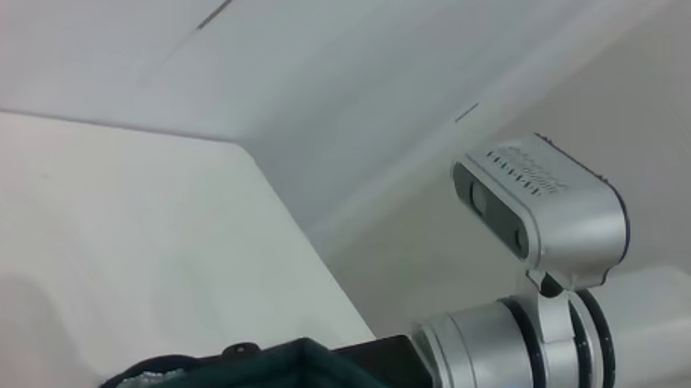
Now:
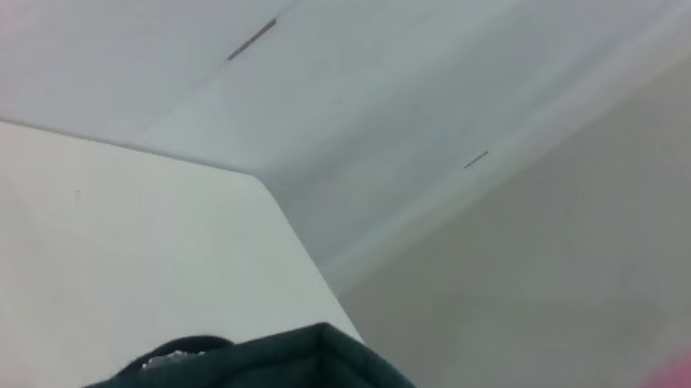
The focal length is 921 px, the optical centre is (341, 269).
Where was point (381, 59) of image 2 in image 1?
[358, 18]
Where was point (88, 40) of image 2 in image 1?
[46, 17]
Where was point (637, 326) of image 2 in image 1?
[630, 273]
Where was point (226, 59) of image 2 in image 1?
[195, 28]
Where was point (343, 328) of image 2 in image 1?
[331, 295]
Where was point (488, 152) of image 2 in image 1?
[475, 104]
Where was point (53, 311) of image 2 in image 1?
[25, 305]
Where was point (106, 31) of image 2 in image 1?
[65, 7]
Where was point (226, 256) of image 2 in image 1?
[207, 231]
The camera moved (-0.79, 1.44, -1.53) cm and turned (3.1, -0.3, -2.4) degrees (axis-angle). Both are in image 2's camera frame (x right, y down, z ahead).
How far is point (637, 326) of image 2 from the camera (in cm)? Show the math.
Match in image 1: (630, 273)
Lens distortion: small
Corrected for the turn = (630, 273) rotated by (-3.1, 0.3, 2.4) degrees = (634, 335)
Parallax in y = 335 − 326 = 9 px, too small to triangulate
Depth ≈ 145.8 cm
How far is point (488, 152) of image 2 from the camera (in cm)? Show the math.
Match in image 1: (475, 104)
Lens distortion: small
Corrected for the turn = (475, 104) rotated by (-3.1, 0.3, 2.4) degrees = (485, 161)
Parallax in y = 161 − 152 = 9 px, too small to triangulate
Depth ≈ 124.4 cm
